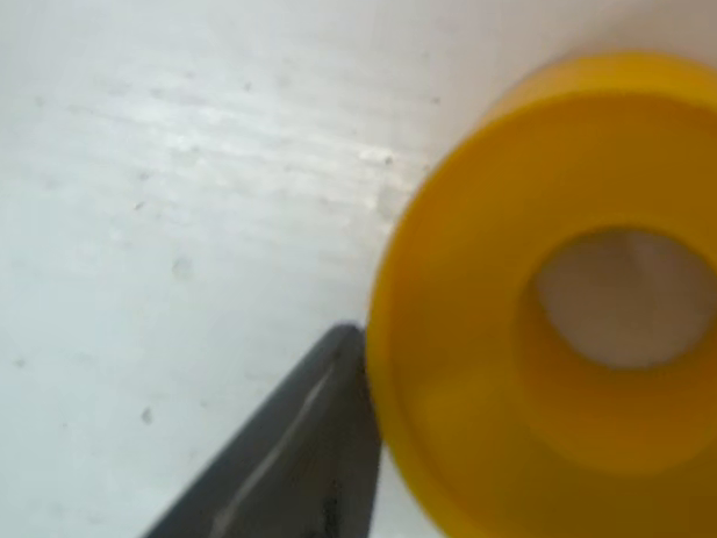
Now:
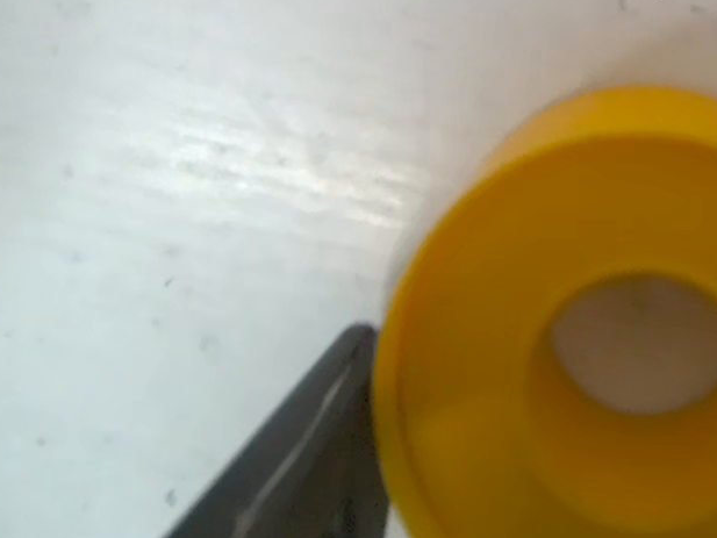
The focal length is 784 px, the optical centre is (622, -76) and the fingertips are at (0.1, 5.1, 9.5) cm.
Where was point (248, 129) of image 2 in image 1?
[214, 56]
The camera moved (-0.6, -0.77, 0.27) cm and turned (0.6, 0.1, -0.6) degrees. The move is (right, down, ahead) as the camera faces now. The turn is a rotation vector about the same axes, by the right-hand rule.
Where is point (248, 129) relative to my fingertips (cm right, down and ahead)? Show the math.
In image 1: (214, 56)
Lens distortion: small
With the camera's turn undone = (214, 56) rotated by (-0.6, -0.1, 0.6) degrees = (210, 60)
Shift in y = 60 − 129 = -69 px
Pixels from centre = 60 − (-76) = 136 px
Depth = (focal length × move down − pixels from centre × move ahead) ÷ shift = (784 × (-0.77) − 136 × 0.27) ÷ (-69) = (-603.68 − 36.72) ÷ (-69) = -640.4 ÷ (-69) = 9.3 cm
Right of the camera = (x − centre x) × depth ÷ focal length = (248 − 622) × 9.3 ÷ 784 = -4.4 cm
Down from the camera = (y − centre y) × depth ÷ focal length = (129 − (-76)) × 9.3 ÷ 784 = 2.4 cm
From the fingertips = (right, down, depth) − fingertips = (-4.4, 2.4, 9.3) − (0.1, 5.1, 9.5) = (-4.5, -2.7, -0.2) cm
Between the fingers? no
